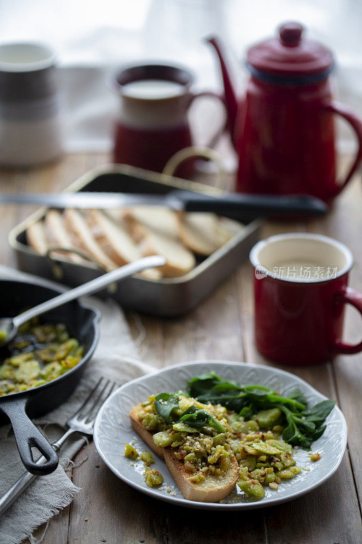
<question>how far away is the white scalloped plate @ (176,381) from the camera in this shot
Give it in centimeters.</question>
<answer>The camera is 92.7 cm from the white scalloped plate @ (176,381).</answer>
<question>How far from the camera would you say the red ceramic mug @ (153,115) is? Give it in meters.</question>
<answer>1.232 m or so.</answer>
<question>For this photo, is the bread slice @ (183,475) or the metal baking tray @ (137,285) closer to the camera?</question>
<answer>The bread slice is nearer the lens.</answer>
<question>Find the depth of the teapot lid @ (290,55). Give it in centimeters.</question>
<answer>Roughly 113.3 cm.</answer>
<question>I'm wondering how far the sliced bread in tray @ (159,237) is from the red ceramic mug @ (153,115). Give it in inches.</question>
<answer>Roughly 6.9 in in a straight line.</answer>
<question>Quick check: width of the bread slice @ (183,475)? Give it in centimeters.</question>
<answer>4.9 cm, roughly.</answer>
